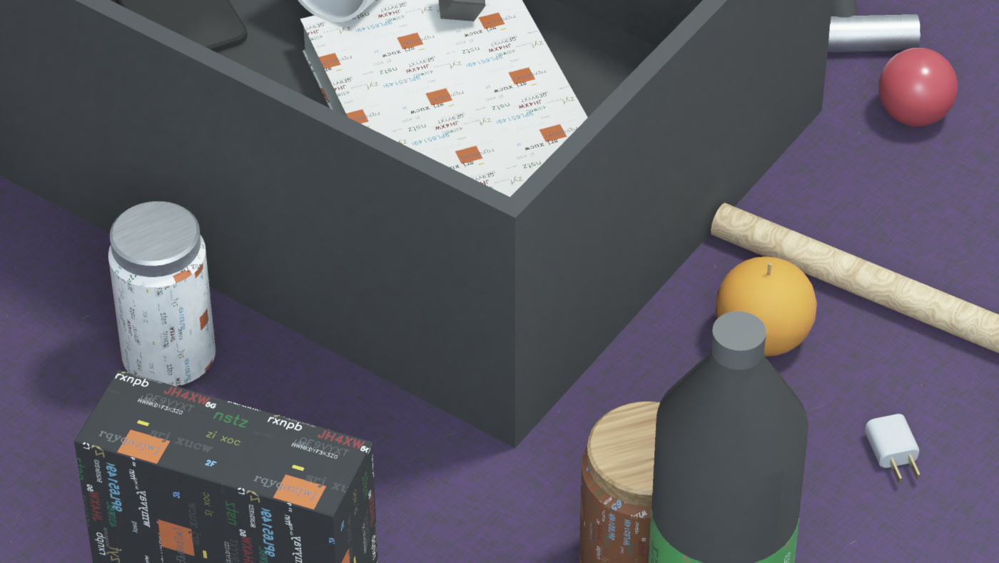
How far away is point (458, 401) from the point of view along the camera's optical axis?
2.113 metres

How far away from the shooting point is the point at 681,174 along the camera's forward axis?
2.152m

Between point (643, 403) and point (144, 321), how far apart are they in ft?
1.155

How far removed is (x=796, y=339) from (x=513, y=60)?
13.13 inches

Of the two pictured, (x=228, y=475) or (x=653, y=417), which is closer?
(x=228, y=475)

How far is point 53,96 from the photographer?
7.150 feet

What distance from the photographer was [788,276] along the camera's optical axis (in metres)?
2.131

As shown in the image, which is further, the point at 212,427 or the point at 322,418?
the point at 322,418

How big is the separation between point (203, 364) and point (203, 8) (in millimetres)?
368

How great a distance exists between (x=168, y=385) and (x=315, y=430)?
95 millimetres

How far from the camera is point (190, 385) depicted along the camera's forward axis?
2148 millimetres

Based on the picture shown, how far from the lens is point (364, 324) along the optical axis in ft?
6.969

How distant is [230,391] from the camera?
7.033ft

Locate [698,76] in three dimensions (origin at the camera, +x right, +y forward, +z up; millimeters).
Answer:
(133, 2102, 137)

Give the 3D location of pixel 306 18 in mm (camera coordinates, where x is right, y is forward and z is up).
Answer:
(-144, 2351, 196)

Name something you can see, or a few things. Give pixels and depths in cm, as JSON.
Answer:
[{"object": "jar", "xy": [161, 293], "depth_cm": 207.2}, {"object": "bottle", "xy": [728, 456], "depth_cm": 178.2}]

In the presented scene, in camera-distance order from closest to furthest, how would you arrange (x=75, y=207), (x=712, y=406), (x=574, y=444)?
(x=712, y=406) → (x=574, y=444) → (x=75, y=207)

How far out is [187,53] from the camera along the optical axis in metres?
2.053
